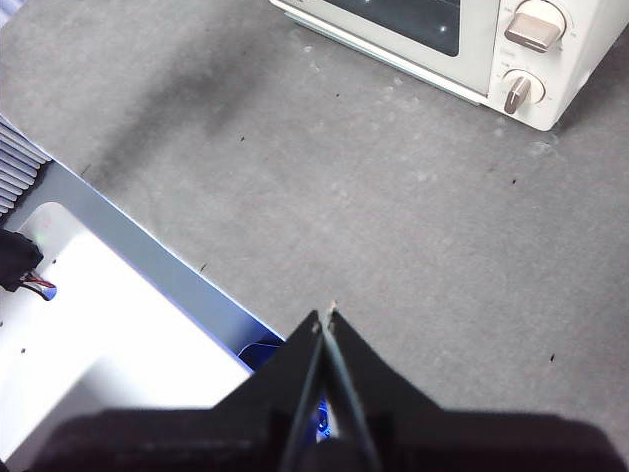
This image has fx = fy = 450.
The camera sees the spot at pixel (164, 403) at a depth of 454 millimetres.
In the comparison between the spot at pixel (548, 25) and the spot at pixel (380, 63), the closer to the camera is the spot at pixel (548, 25).
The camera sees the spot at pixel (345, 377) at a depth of 91 millimetres.
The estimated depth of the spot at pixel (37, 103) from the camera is 644 millimetres.
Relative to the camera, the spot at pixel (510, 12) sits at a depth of 320 millimetres.
